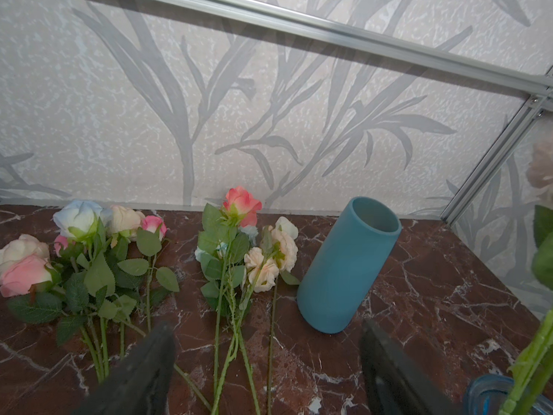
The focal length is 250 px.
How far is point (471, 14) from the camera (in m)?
0.487
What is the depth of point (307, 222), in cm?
63.3
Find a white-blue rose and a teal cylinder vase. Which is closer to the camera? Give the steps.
White-blue rose: pixel (76, 218), depth ≈ 39.1 cm
Teal cylinder vase: pixel (357, 246), depth ≈ 32.3 cm
Depths: 32.3 < 39.1
Answer: teal cylinder vase
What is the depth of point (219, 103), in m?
0.498
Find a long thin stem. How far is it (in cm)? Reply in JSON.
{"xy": [184, 375], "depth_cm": 33.3}
